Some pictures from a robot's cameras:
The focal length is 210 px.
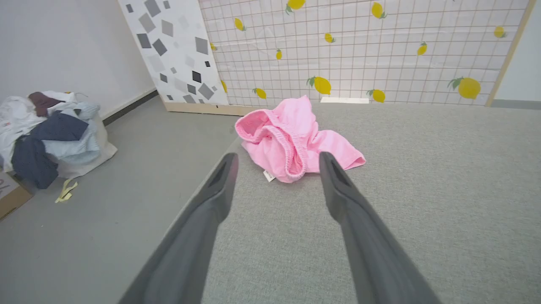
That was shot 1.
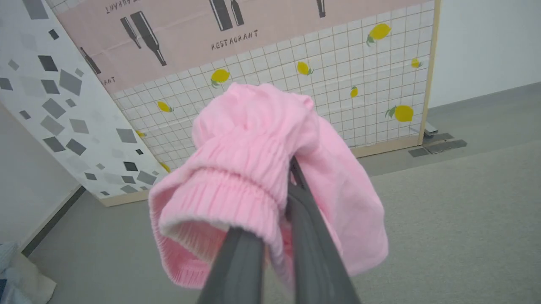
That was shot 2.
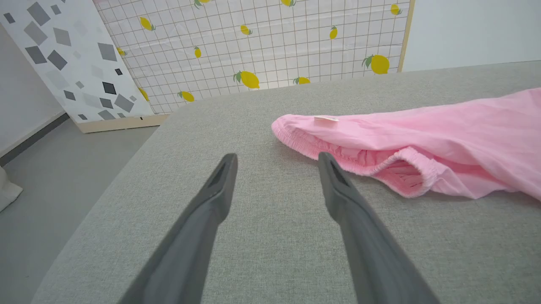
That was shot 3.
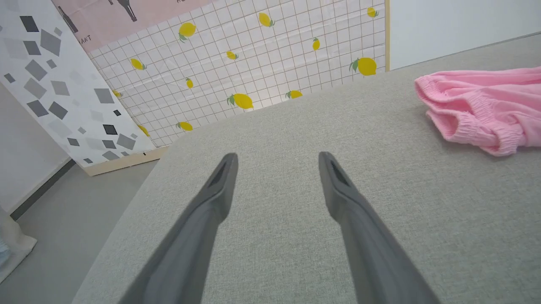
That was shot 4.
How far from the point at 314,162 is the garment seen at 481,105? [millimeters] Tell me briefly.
About 195 mm.
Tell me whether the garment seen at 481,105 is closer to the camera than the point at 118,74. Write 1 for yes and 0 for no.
1
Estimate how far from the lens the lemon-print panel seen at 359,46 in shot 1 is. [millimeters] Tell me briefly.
858 mm from the camera.
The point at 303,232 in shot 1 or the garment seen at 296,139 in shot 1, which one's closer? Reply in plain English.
The point at 303,232 in shot 1, by the look of it.
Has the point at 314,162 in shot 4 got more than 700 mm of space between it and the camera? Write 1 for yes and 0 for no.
0
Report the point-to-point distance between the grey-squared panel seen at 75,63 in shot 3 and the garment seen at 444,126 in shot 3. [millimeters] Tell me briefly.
Approximately 1434 mm.
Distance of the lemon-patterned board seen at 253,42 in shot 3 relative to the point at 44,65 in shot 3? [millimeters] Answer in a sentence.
That's roughly 1095 mm.
